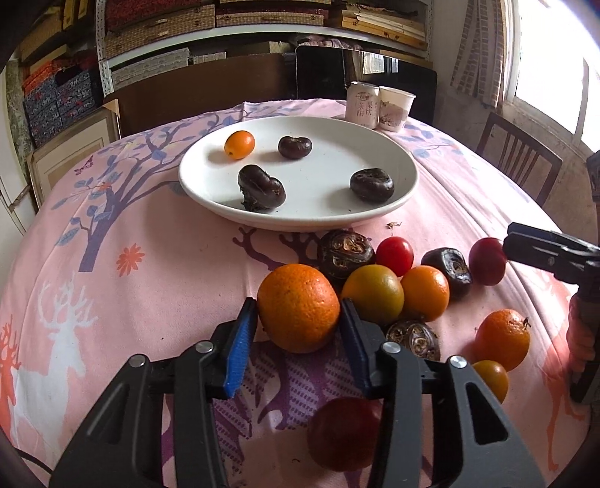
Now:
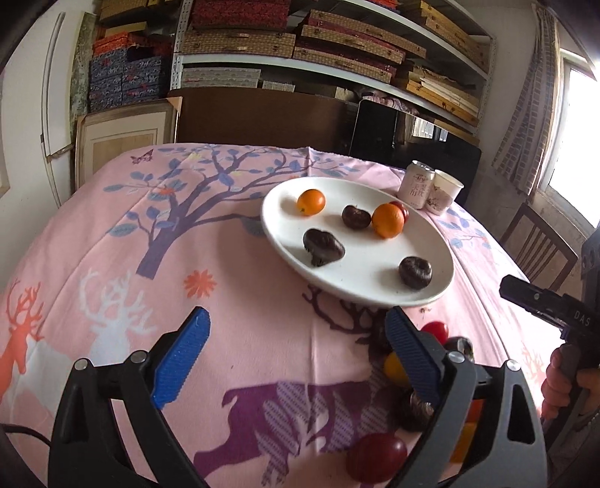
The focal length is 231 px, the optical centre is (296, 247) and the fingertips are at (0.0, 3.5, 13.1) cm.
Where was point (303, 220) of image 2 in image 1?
[232, 165]
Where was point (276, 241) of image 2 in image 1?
[197, 192]
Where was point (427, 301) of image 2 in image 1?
[387, 208]
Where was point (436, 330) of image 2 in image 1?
[395, 251]
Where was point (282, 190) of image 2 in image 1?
[206, 142]
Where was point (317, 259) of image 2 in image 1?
[250, 199]
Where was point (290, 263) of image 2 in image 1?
[215, 210]
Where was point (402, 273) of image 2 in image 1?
[355, 189]
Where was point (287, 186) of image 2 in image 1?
[212, 137]
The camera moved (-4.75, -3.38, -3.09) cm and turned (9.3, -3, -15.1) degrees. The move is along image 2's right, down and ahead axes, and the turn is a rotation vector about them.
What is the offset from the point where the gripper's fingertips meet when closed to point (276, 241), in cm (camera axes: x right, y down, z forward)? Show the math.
Match in image 1: (197, 192)
Lens distortion: too large to triangulate
Estimated depth ~ 21.1 cm
Right of the camera = (x - centre x) * depth / focal length = (276 - 296) * 21.1 / 231 = -1.8 cm
Down from the camera = (y - centre y) * depth / focal length = (241 - 247) * 21.1 / 231 = -0.5 cm
Offset = (right, down, depth) - fingertips = (-1.8, -0.5, 21.1) - (0.0, 3.5, 13.1) = (-1.8, -4.0, 8.0) cm
Between the fingers? no
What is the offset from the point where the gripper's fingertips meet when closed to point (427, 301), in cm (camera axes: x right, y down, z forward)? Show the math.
Match in image 1: (387, 208)
Lens distortion: too large to triangulate
Estimated depth ~ 18.4 cm
Right of the camera ~ 12.0 cm
Down from the camera ~ 5.0 cm
Offset = (right, down, depth) - fingertips = (12.0, 5.0, 18.4) - (0.0, 3.5, 13.1) = (12.0, 1.5, 5.3) cm
Between the fingers? no
